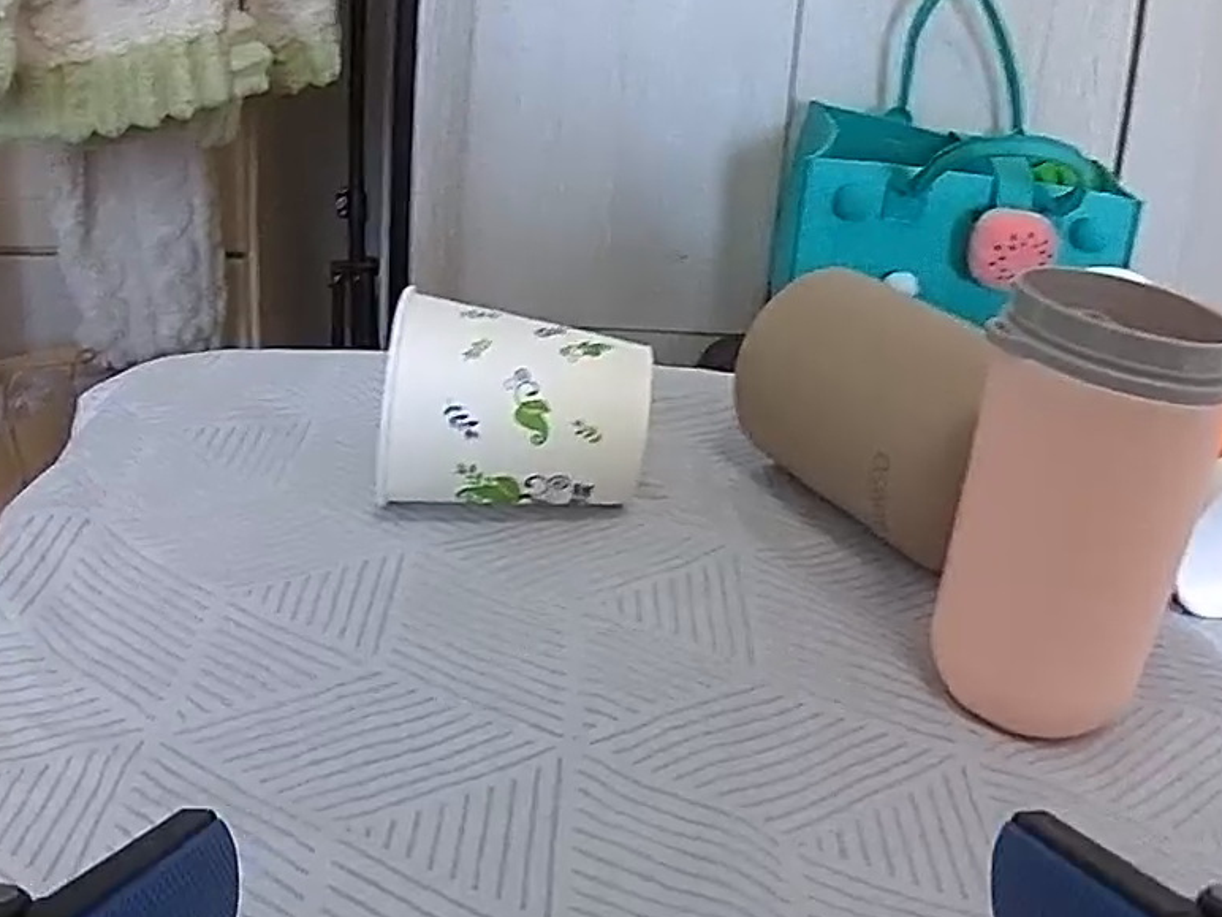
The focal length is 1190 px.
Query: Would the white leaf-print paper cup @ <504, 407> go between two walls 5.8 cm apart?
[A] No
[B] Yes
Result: A
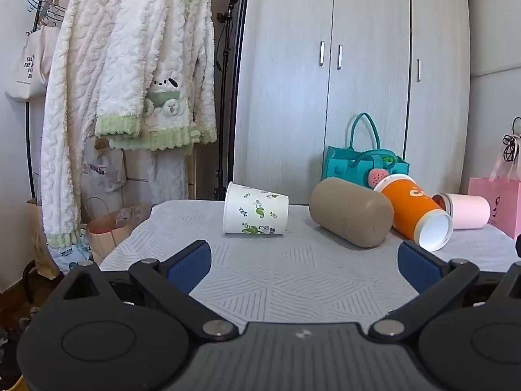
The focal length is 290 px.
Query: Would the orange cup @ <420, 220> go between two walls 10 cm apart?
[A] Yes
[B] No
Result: A
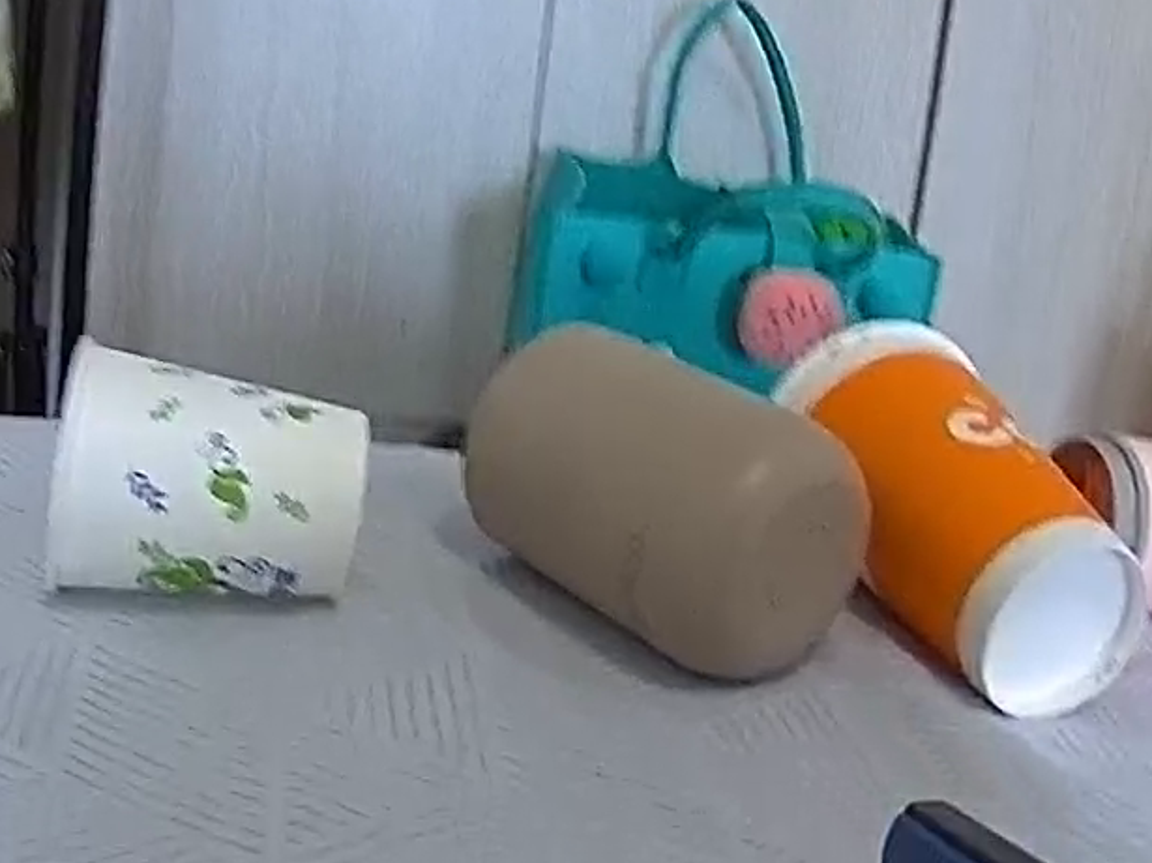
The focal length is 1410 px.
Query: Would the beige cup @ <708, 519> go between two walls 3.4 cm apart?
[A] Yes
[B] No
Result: B
